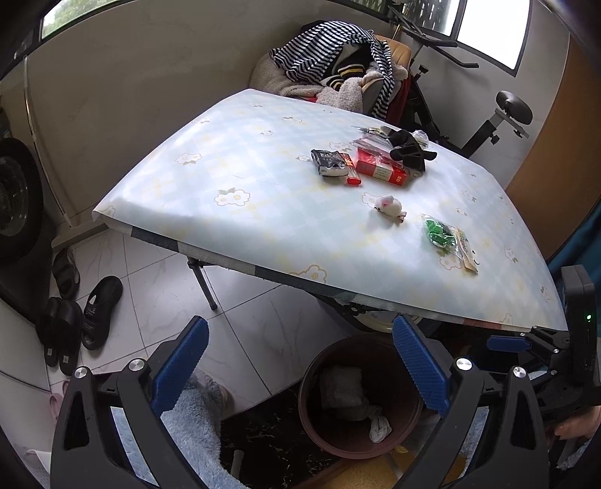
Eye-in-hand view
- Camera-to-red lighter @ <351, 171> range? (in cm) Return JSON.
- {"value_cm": 34}
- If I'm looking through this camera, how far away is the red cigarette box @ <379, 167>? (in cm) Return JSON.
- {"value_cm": 34}
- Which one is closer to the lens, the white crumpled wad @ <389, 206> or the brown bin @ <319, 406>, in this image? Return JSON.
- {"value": "white crumpled wad"}
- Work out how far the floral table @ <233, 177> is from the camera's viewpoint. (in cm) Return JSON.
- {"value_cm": 31}
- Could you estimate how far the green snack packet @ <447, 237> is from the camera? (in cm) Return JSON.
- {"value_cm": 27}
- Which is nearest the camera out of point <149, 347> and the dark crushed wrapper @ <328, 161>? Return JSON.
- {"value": "dark crushed wrapper @ <328, 161>"}
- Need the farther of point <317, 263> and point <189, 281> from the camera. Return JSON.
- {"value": "point <189, 281>"}
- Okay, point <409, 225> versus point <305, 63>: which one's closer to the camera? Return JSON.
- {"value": "point <409, 225>"}
